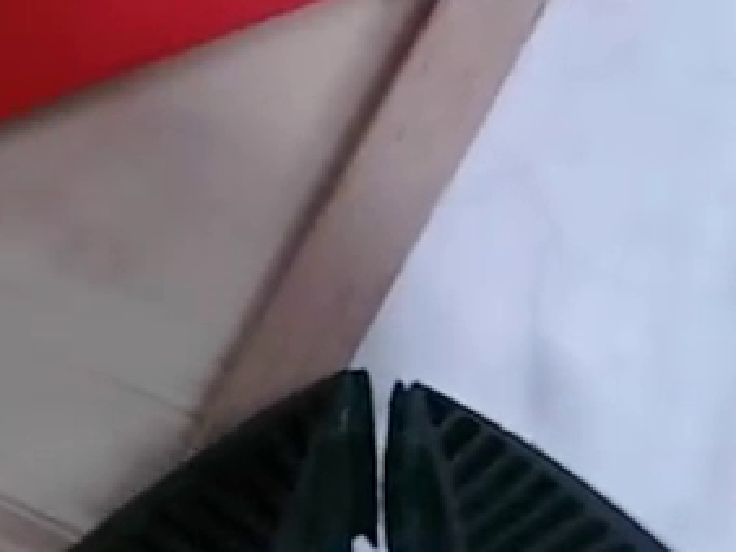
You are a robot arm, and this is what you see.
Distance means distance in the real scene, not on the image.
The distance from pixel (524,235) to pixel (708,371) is 3 centimetres.
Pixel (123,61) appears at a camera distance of 12 centimetres.
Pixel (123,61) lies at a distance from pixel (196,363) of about 3 centimetres.
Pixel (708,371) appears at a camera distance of 13 centimetres.
